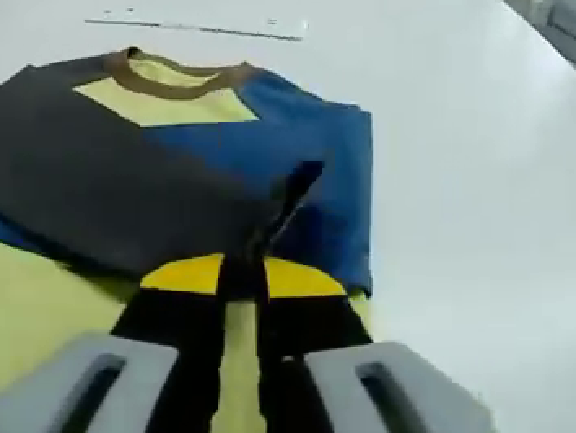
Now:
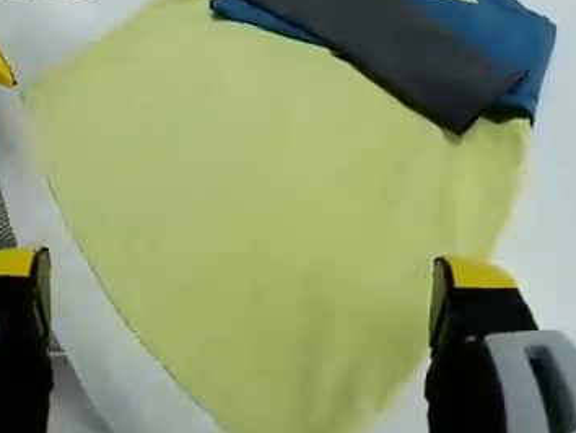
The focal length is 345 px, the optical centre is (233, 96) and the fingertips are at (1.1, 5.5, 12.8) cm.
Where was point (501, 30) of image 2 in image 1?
[296, 150]
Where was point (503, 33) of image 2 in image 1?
[299, 154]
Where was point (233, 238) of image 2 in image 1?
out of view
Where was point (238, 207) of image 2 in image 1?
out of view
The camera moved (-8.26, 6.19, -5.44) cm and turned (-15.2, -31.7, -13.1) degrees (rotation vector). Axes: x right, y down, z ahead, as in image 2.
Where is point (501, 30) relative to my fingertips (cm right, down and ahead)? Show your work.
Match in image 1: (296, 150)
Lens distortion: too large to triangulate
Depth: about 22.2 cm
Right of the camera: about 22.6 cm
Down from the camera: about -5.6 cm
Offset = (right, down, depth) - fingertips = (22.6, -5.6, 22.2) - (1.1, 5.5, 12.8) = (21.5, -11.1, 9.4) cm
Between the fingers? no
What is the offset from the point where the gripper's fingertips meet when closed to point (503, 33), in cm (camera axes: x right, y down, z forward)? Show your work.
Match in image 1: (299, 154)
Lens distortion: too large to triangulate
Depth: about 21.9 cm
Right of the camera: about 22.5 cm
Down from the camera: about -5.3 cm
Offset = (right, down, depth) - fingertips = (22.5, -5.3, 21.9) - (1.1, 5.5, 12.8) = (21.4, -10.8, 9.1) cm
Between the fingers? no
